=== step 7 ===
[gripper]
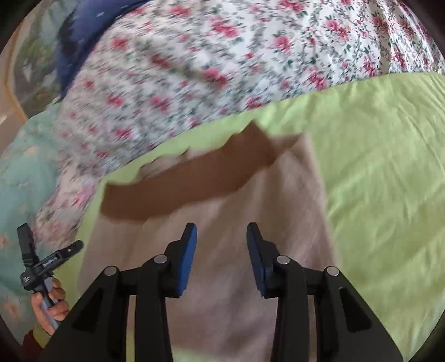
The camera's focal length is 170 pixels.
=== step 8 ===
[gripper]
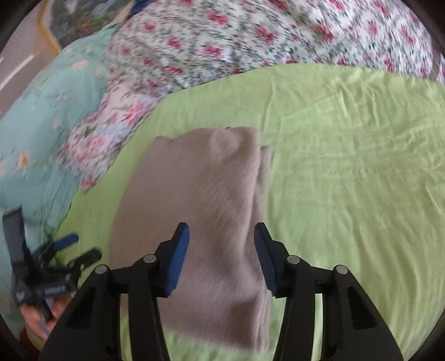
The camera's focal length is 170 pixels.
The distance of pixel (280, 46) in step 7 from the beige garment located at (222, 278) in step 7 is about thirty-eight centimetres.
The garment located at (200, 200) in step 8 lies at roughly nineteen centimetres from the camera.
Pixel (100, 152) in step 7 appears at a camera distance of forty-five centimetres.
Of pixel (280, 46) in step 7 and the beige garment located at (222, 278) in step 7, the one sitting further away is pixel (280, 46) in step 7.
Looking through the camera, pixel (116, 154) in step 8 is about forty-nine centimetres away.
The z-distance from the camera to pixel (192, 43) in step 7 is twenty-three centimetres.
